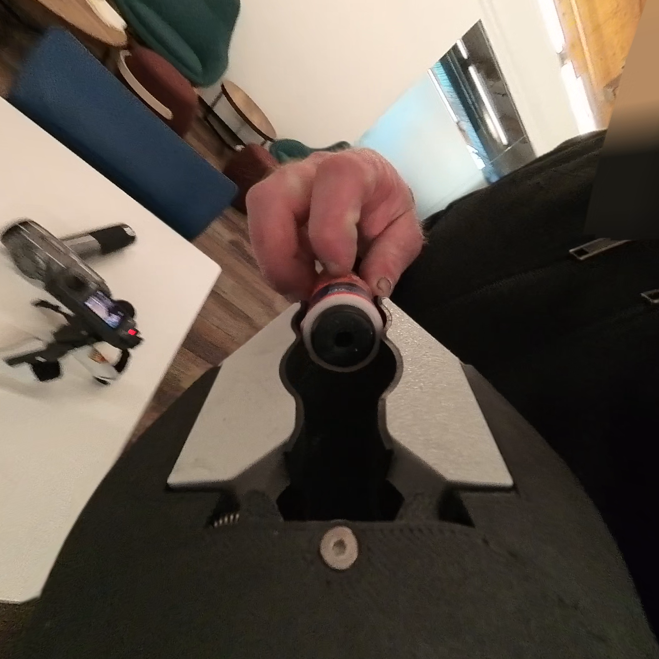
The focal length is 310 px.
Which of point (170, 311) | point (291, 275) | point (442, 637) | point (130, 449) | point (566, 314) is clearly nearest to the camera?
point (442, 637)

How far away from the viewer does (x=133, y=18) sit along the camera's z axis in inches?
88.29

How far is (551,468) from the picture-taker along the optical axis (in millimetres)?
63

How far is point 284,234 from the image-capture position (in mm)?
138

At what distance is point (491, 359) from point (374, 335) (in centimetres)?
11.5

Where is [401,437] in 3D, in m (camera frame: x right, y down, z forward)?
(0.017, 0.025, 0.070)

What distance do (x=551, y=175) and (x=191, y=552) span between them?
0.325 meters

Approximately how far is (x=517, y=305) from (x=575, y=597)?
0.172m

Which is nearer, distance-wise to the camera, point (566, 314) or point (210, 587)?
point (210, 587)

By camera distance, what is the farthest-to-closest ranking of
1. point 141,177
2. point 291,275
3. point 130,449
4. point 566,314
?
point 141,177
point 566,314
point 291,275
point 130,449

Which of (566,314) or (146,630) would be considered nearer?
(146,630)

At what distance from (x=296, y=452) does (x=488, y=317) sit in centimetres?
17.3

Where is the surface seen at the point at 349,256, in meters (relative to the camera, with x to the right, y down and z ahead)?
(0.009, -0.032, 0.134)

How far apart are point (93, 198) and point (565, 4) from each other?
4.025 metres

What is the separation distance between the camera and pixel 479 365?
0.602ft

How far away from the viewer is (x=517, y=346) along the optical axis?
0.180 m

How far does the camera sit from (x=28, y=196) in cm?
60.2

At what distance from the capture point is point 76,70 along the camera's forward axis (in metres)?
0.756

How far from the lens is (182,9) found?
99.82 inches

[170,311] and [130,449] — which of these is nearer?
[130,449]

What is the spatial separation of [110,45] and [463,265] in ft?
8.747

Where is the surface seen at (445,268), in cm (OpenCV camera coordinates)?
(9.2, -4.9, 24.0)

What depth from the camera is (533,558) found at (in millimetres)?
49
